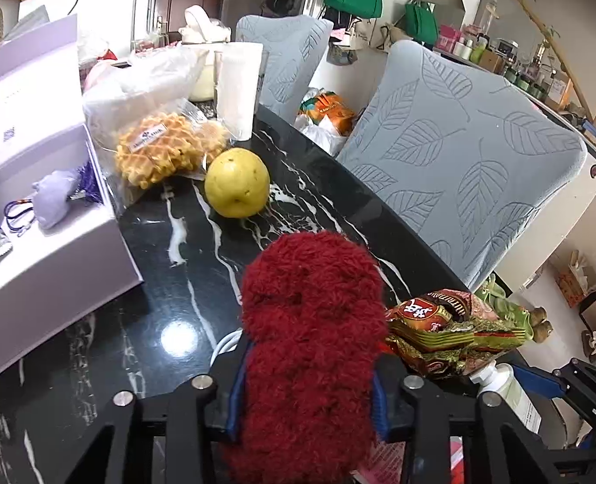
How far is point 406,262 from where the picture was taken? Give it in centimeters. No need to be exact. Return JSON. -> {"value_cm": 22}
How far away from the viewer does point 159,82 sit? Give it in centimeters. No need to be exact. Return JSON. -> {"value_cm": 23}
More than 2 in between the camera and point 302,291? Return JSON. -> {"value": true}
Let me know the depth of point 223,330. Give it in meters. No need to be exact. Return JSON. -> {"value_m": 0.15}
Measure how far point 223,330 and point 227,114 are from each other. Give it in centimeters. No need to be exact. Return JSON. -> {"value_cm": 27}
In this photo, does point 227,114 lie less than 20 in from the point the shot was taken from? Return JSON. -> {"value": true}
